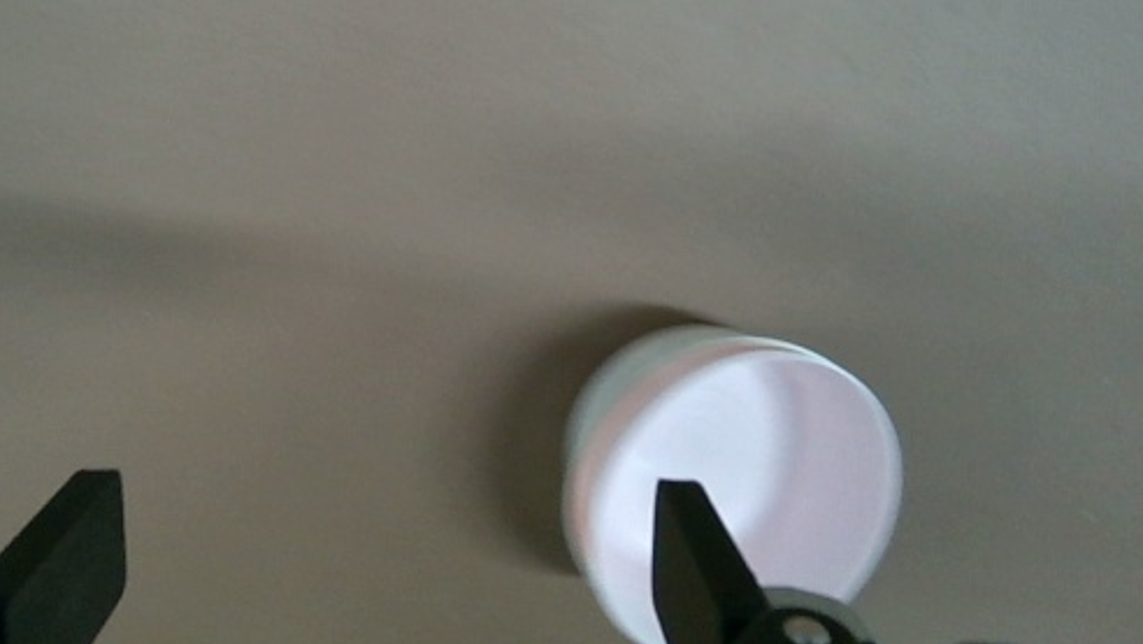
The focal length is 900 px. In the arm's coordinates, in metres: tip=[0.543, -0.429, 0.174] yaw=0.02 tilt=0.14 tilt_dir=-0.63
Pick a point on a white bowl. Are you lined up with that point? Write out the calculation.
White bowl: at (788, 440)
Going straight down, the gripper lands at: (366, 279)
Gap right in the image ~ 0.156 m
Gap up in the image ~ -0.065 m
Image right, in the arm's axes = (cos(yaw), sin(yaw)) = (cos(0.02), sin(0.02)) = (1.000, 0.020)
Image up, in the arm's axes = (-sin(yaw), cos(yaw)) = (-0.020, 1.000)
Move = gap right * image right + gap up * image up = 0.156 * (1.000, 0.020) + (-0.065) * (-0.020, 1.000) = (0.157, -0.062) m
Goal = tip + move = (0.543, -0.429) + (0.157, -0.062) = (0.700, -0.491) m
Length of the move = sqrt(0.157**2 + (-0.062)**2) = 0.169 m
Lined up (within 0.02 m)? 0.169 >= 0.02, so no
